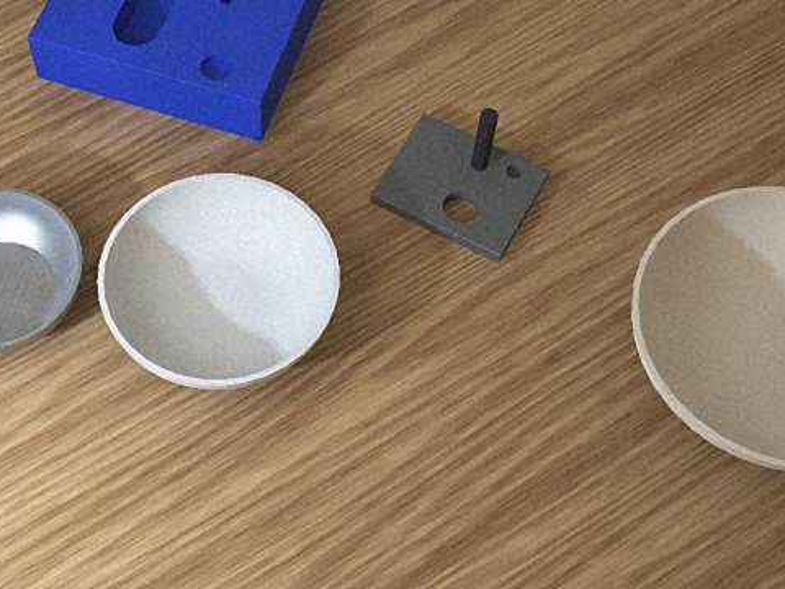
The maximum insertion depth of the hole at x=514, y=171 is 0.4 centimeters.
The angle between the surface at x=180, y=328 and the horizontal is 1°.
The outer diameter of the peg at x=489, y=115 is 1.0 centimeters.
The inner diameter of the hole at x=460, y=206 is 2.0 centimeters.
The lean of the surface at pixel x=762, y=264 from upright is 58°.
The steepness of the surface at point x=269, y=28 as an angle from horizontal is 0°.
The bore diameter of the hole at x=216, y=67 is 1.8 centimeters.
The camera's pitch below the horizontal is 61°.
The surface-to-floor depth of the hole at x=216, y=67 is 0.5 centimeters.
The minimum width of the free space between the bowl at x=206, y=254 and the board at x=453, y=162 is 5.1 centimeters.
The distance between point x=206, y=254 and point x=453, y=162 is 14.8 centimeters.
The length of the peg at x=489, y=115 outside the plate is 4.6 centimeters.
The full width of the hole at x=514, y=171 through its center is 0.9 centimeters.
